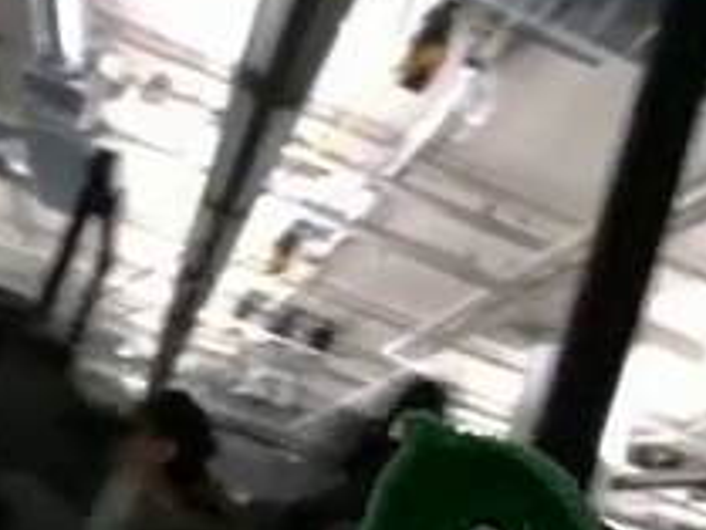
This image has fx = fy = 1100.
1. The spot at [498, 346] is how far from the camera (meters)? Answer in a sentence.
The range from the camera to the spot at [498, 346] is 5.193 m.
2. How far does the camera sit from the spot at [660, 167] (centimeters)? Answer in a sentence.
The spot at [660, 167] appears at a camera distance of 64.2 cm.
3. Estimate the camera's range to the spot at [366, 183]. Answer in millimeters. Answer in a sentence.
Relative to the camera, the spot at [366, 183] sits at a depth of 4397 mm.
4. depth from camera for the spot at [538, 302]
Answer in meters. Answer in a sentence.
In this image, the depth of the spot at [538, 302] is roughly 4.836 m.
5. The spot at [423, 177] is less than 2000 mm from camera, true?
no
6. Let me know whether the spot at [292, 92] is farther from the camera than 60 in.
yes
